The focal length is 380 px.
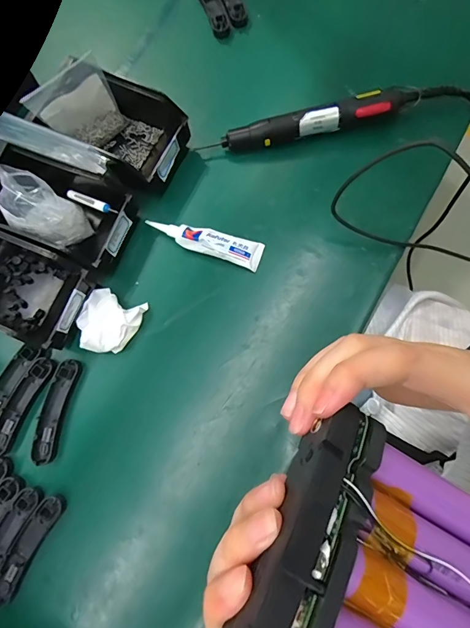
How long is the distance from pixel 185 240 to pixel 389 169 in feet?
0.934

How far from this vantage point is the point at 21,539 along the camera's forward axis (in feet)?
1.408

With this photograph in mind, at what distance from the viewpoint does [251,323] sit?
466 mm

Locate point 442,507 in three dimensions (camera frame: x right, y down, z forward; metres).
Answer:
(0.093, 0.086, 0.168)

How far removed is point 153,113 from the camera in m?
0.512

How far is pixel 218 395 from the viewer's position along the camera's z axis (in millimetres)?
451

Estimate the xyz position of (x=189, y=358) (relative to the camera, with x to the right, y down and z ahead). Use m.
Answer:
(-0.057, 0.055, 0.466)

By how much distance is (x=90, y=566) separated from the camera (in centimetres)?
42.3

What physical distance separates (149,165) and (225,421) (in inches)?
14.37

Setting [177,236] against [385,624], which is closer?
[385,624]

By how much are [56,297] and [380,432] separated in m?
0.451

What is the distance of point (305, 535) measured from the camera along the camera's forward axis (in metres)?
0.138

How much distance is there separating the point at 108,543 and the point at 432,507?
38.9 cm

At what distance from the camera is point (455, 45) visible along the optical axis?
58.6 cm

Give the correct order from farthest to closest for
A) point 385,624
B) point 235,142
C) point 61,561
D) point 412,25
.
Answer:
point 412,25, point 235,142, point 61,561, point 385,624

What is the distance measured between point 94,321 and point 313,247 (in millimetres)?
287

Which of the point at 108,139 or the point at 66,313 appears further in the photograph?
the point at 108,139

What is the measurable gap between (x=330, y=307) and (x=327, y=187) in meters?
0.168

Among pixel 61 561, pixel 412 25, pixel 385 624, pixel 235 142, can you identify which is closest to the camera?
pixel 385 624

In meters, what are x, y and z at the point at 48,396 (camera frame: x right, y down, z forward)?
(-0.225, 0.100, 0.453)

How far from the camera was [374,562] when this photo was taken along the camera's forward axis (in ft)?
0.475

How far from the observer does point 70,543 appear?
1.407 feet
